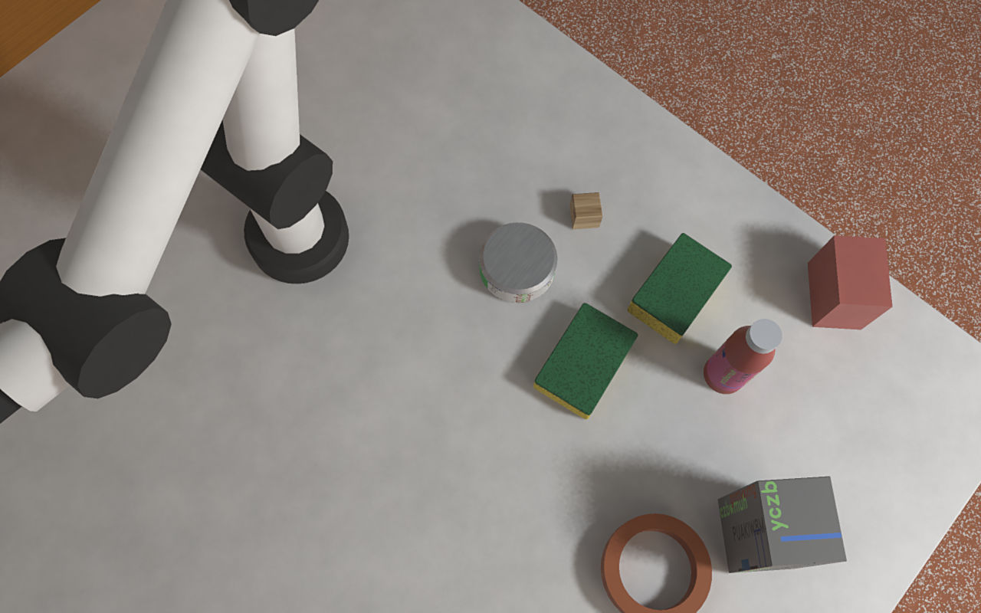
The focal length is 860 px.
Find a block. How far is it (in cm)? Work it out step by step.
Pixel: (849, 283)
Opposite edges: (846, 236), (853, 329)
Span in the image = √((853 - 846)² + (329 - 236)²) = 93 px
Real span ≈ 10.4 cm
Depth = focal length · real span / span in the image = 860 · 10.4 / 93 = 96.2 cm
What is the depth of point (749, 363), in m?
0.824
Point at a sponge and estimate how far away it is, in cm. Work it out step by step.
Pixel: (679, 288)
Opposite edges: (650, 327), (706, 248)
Span in the image = √((706 - 650)² + (327 - 248)²) = 97 px
Real span ≈ 10.7 cm
Depth = focal length · real span / span in the image = 860 · 10.7 / 97 = 94.9 cm
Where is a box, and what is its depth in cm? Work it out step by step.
Pixel: (781, 525)
Opposite edges: (775, 479), (787, 569)
Span in the image = √((787 - 775)² + (569 - 479)²) = 91 px
Real span ≈ 7.6 cm
Depth = focal length · real span / span in the image = 860 · 7.6 / 91 = 71.8 cm
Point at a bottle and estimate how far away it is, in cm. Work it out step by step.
Pixel: (743, 356)
Opposite edges: (727, 339), (759, 372)
Span in the image = √((759 - 727)² + (372 - 339)²) = 46 px
Real span ≈ 4.3 cm
Depth = focal length · real span / span in the image = 860 · 4.3 / 46 = 80.4 cm
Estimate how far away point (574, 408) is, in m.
0.894
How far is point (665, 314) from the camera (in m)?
0.912
